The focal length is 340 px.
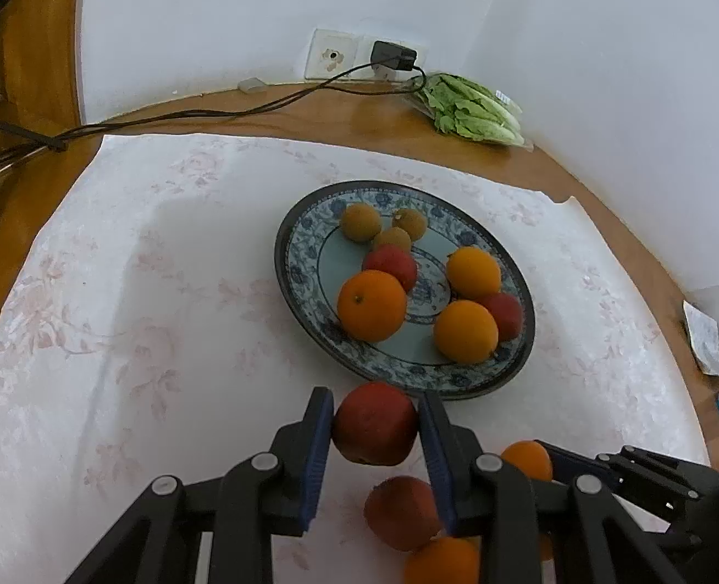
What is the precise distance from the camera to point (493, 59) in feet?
1.897

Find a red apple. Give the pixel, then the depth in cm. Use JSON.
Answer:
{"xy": [376, 426], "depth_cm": 10.2}

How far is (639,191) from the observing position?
0.473m

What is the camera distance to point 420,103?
0.443 meters

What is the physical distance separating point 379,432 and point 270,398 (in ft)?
0.223

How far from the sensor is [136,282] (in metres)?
0.165

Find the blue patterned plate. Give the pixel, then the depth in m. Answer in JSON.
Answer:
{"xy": [299, 222], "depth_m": 0.208}

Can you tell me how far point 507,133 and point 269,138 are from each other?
367 mm

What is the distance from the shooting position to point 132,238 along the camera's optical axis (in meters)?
0.182

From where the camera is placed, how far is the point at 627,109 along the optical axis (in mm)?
423

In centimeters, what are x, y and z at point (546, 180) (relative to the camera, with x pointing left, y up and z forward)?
(-30.4, 18.8, 47.2)

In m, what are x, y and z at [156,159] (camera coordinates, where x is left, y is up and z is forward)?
(0.176, 0.117, 0.239)

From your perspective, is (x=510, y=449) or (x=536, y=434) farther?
(x=536, y=434)

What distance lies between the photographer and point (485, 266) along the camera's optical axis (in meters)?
0.203

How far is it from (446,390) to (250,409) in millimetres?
95

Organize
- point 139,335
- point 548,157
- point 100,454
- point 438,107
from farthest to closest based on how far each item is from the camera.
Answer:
point 548,157, point 438,107, point 139,335, point 100,454

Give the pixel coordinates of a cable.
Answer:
(194, 115)

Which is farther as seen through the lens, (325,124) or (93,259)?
(325,124)

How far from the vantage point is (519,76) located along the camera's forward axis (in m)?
0.559

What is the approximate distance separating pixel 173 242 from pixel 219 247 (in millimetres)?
31
